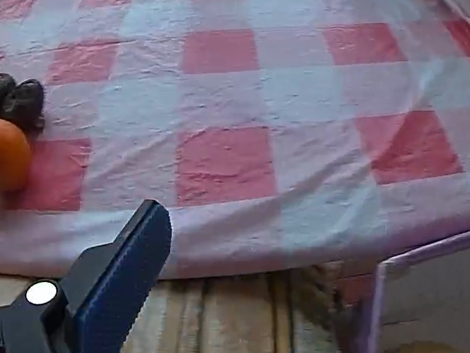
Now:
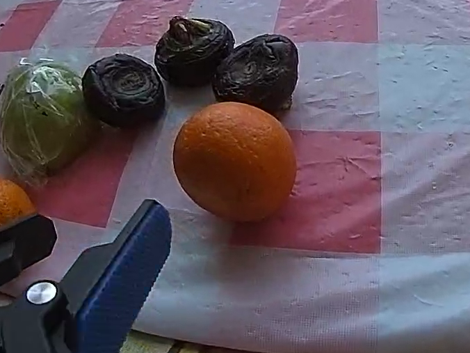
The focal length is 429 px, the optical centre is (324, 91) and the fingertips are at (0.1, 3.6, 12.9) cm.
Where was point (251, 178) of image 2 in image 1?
out of view
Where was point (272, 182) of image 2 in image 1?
[9, 166]
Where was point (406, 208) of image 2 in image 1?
[99, 183]
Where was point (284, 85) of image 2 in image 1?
[32, 111]
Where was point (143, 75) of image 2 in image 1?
out of view
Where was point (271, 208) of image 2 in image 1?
[16, 184]
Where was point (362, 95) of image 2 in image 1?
[87, 116]
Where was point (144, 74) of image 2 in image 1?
out of view
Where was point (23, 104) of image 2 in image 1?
out of view
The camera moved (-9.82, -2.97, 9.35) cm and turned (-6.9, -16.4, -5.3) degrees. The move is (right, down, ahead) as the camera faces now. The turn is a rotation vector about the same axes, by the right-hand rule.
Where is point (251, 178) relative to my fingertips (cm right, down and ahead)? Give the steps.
Same point in image 1: out of view, so can't triangulate
Depth by eye ≈ 13.5 cm
Right of the camera = (x − centre x) × depth / focal length = (251 − 324) × 13.5 / 429 = -2.3 cm
Down from the camera = (y − centre y) × depth / focal length = (178 − 91) × 13.5 / 429 = 2.7 cm
Offset = (right, down, depth) − fingertips = (-2.3, 2.7, 13.5) − (0.1, 3.6, 12.9) = (-2.4, -0.9, 0.6) cm
Would closing now pinch that exact spot? maybe
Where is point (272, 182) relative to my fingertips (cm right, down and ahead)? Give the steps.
Same point in image 1: (9, 166)
Lens distortion: too large to triangulate
Depth by eye ≈ 13.8 cm
Right of the camera = (x − centre x) × depth / focal length = (272 − 324) × 13.8 / 429 = -1.7 cm
Down from the camera = (y − centre y) × depth / focal length = (182 − 91) × 13.8 / 429 = 2.9 cm
Offset = (right, down, depth) − fingertips = (-1.7, 2.9, 13.8) − (0.1, 3.6, 12.9) = (-1.8, -0.7, 0.9) cm
Would closing now pinch that exact spot? maybe
